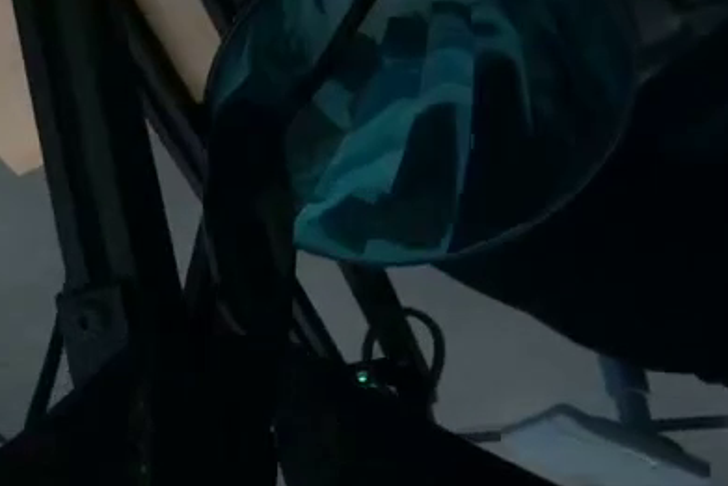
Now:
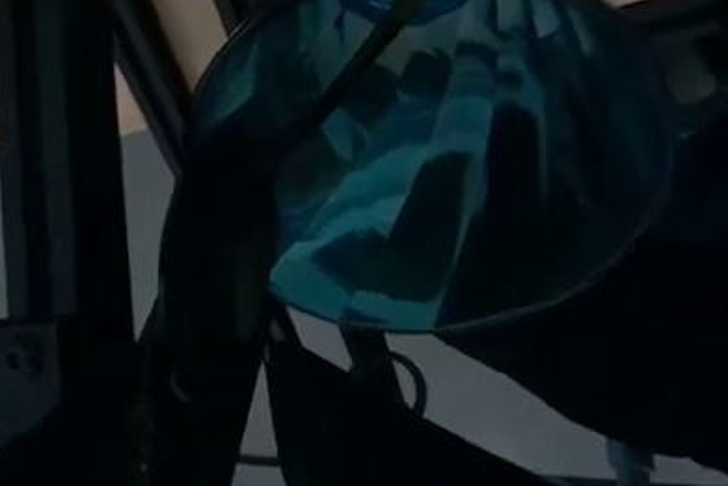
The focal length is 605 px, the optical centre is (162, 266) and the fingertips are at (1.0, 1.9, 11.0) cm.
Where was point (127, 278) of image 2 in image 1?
[169, 240]
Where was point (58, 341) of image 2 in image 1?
[122, 300]
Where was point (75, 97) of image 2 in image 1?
[107, 92]
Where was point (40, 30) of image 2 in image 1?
[67, 36]
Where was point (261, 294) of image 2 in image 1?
[290, 245]
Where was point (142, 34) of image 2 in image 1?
[139, 44]
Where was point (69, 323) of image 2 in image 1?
[126, 283]
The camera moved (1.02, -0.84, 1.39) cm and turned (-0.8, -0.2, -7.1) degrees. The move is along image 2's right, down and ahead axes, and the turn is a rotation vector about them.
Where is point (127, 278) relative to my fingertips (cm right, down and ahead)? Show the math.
Same point in image 1: (169, 240)
Lens distortion: small
Corrected for the turn = (169, 240) rotated by (0.8, 0.2, 7.1) degrees = (175, 233)
Parallax in x = 175 - 127 = 48 px
Pixels from centre = 175 - 162 = 13 px
Depth = (focal length × move right - pixels from centre × move ahead) / parallax = (605 × 1.02 - 13 × 1.39) / 48 = (617.1 - 18.07) / 48 = 599.03 / 48 = 12.5 cm
Right of the camera = (x - centre x) × depth / focal length = (127 - 162) × 12.5 / 605 = -0.7 cm
Down from the camera = (y - centre y) × depth / focal length = (278 - 266) × 12.5 / 605 = 0.2 cm
Offset = (right, down, depth) - fingertips = (-0.7, 0.2, 12.5) - (1.0, 1.9, 11.0) = (-1.7, -1.7, 1.5) cm
Would closing now pinch that exact spot? no
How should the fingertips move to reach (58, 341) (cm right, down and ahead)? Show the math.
Same point in image 1: (122, 300)
Lens distortion: small
Corrected for the turn = (122, 300) rotated by (0.8, 0.2, 7.1) degrees = (121, 286)
Parallax in x = 121 - 58 = 63 px
Pixels from centre = 121 - 162 = -41 px
Depth = (focal length × move right - pixels from centre × move ahead) / parallax = (605 × 1.02 - (-41) × 1.39) / 63 = (617.1 - (-56.99)) / 63 = 674.09 / 63 = 10.7 cm
Right of the camera = (x - centre x) × depth / focal length = (58 - 162) × 10.7 / 605 = -1.8 cm
Down from the camera = (y - centre y) × depth / focal length = (341 - 266) × 10.7 / 605 = 1.3 cm
Offset = (right, down, depth) - fingertips = (-1.8, 1.3, 10.7) - (1.0, 1.9, 11.0) = (-2.8, -0.6, -0.3) cm
Would closing now pinch that exact spot? maybe
